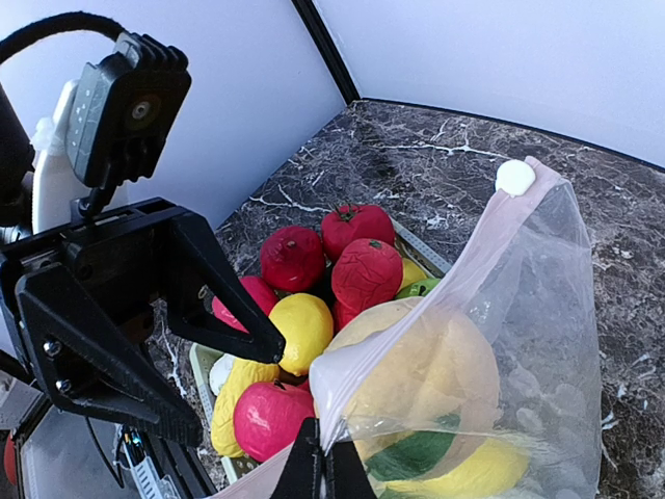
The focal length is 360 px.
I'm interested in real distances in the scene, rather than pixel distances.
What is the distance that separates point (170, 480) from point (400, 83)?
827mm

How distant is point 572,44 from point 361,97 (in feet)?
1.810

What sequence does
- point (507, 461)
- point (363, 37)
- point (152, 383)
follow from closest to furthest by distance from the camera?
1. point (152, 383)
2. point (507, 461)
3. point (363, 37)

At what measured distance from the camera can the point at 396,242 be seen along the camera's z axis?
15.70 inches

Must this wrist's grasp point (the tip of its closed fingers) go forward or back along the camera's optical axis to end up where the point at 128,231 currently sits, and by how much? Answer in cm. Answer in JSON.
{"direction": "forward", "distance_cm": 4.4}

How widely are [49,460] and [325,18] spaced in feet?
3.765

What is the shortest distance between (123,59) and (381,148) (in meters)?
0.586

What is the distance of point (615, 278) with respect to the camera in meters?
0.307

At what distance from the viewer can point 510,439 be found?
0.430 ft

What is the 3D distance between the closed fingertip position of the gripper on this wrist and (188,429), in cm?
4.3

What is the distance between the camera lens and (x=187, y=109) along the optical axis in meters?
0.621

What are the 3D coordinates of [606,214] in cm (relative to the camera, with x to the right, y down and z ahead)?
(36.2, -4.5, 35.4)

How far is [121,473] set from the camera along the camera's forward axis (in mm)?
428

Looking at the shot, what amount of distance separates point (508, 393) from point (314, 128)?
773 mm

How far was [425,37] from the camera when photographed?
54.7 cm

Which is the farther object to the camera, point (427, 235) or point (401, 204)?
point (401, 204)

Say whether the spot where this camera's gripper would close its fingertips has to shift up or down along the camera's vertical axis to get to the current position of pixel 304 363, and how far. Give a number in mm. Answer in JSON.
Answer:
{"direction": "down", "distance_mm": 48}

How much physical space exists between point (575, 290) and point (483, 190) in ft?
1.110

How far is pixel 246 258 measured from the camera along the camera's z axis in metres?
0.611

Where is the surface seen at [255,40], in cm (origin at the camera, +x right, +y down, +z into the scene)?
(-14.3, -44.0, 64.9)

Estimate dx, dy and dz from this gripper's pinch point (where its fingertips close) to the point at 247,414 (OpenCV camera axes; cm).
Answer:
(-5.9, 7.5, 15.7)

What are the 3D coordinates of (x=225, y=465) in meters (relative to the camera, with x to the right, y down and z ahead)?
(-0.094, 0.208, 0.294)

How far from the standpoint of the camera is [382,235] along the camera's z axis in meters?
0.355

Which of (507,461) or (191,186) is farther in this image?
(191,186)

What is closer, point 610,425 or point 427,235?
point 610,425

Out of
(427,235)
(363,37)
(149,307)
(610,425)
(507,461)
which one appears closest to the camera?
(507,461)

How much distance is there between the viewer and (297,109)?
77.2 centimetres
